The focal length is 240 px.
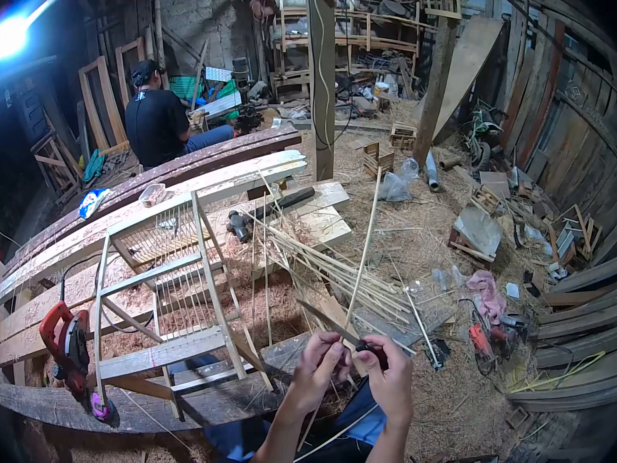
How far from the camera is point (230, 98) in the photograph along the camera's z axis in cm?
219.1

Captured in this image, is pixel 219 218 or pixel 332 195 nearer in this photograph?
pixel 219 218

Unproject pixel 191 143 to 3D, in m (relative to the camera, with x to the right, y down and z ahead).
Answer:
(-0.782, -0.596, 1.374)

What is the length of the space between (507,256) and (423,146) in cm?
102.2

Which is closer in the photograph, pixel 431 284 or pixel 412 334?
pixel 412 334

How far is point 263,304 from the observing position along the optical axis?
3.050 feet

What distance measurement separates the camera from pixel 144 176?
81.8cm

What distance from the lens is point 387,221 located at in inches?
55.39

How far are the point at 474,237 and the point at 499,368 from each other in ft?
2.42

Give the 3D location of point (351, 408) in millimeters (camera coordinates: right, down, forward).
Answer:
(108, 438, 460)

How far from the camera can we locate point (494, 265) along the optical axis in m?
1.14

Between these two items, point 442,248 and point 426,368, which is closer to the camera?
point 426,368

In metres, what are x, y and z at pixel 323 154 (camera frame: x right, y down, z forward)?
(0.083, -0.426, 1.267)

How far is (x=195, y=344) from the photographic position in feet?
0.76

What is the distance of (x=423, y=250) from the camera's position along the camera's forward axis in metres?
1.25

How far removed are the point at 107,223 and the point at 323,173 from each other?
3.688ft

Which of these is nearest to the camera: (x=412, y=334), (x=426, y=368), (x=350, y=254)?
(x=412, y=334)

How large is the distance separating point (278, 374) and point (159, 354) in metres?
0.25

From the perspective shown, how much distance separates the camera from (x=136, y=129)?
1.09m

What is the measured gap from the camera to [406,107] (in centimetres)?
235.5

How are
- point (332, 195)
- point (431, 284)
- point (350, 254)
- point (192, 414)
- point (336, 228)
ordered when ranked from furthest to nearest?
point (350, 254) → point (332, 195) → point (336, 228) → point (431, 284) → point (192, 414)

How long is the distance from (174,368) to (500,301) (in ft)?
5.04

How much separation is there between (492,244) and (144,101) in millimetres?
2214
